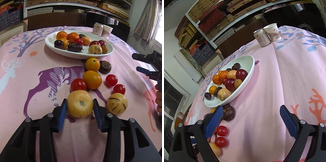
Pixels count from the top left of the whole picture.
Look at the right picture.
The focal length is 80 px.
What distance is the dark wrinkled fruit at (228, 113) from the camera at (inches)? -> 6.8 in
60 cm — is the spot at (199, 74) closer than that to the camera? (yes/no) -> no
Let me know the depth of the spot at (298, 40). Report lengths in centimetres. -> 19.9 cm
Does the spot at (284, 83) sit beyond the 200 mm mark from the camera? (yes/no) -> no
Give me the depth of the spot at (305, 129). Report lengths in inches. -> 1.8 in
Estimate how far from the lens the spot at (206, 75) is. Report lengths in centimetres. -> 145.1 cm
